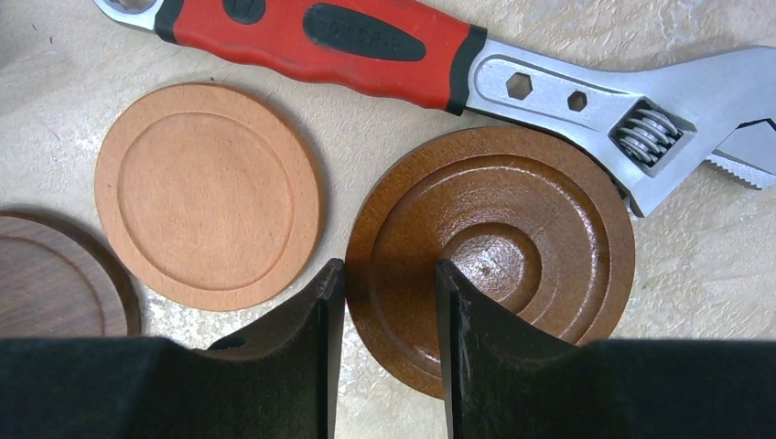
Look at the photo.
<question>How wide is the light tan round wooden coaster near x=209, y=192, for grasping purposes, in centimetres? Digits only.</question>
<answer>8.8</answer>
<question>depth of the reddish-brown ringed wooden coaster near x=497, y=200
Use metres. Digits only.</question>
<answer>0.147</answer>
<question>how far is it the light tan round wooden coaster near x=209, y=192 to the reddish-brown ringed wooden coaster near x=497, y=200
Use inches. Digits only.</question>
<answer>4.3</answer>
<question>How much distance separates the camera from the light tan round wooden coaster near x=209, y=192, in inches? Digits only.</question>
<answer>6.0</answer>
